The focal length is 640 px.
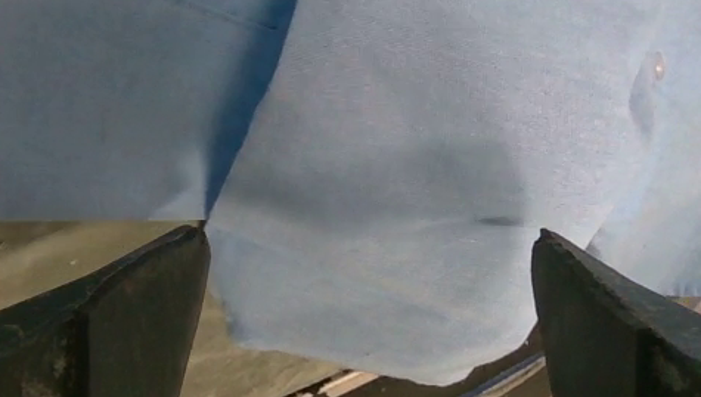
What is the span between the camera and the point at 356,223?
184 millimetres

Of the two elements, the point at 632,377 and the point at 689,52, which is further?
the point at 689,52

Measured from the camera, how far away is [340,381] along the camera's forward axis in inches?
10.51

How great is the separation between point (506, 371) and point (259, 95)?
260 mm

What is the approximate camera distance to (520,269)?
0.205 metres

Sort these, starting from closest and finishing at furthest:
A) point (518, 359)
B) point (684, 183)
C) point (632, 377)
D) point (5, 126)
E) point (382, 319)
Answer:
point (632, 377) → point (5, 126) → point (382, 319) → point (684, 183) → point (518, 359)

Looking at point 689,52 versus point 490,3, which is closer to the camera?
point 490,3

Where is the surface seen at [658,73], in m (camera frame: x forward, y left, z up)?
(0.276, -0.140, 0.057)

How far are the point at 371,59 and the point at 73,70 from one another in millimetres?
70

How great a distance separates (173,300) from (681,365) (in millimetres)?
94

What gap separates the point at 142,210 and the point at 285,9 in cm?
6.3

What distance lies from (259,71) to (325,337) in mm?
86

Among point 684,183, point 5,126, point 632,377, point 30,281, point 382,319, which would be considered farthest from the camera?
point 684,183

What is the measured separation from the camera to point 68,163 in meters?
0.150

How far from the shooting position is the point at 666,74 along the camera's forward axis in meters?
0.282

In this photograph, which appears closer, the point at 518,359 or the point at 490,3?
the point at 490,3

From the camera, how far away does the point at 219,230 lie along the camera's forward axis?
176mm

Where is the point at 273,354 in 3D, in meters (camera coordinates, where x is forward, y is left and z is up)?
(0.233, 0.027, -0.056)

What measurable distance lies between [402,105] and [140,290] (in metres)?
0.086

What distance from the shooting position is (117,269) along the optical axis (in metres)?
0.115

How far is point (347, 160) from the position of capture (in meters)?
0.174

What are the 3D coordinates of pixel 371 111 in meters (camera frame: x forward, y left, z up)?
(0.169, -0.006, 0.023)

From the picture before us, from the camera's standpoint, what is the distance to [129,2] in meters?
0.140
